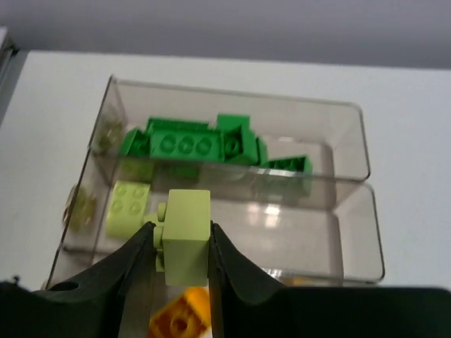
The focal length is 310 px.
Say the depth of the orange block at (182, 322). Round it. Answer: 22 centimetres
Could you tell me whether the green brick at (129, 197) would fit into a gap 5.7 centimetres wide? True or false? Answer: true
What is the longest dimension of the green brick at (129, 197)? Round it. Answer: 5 centimetres
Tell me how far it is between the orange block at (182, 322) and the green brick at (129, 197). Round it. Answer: 12 centimetres
